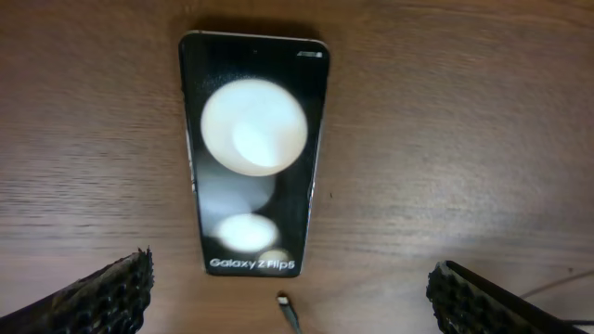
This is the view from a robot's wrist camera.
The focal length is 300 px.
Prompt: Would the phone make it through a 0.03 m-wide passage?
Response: No

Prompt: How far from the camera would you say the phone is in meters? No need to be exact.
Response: 0.15 m

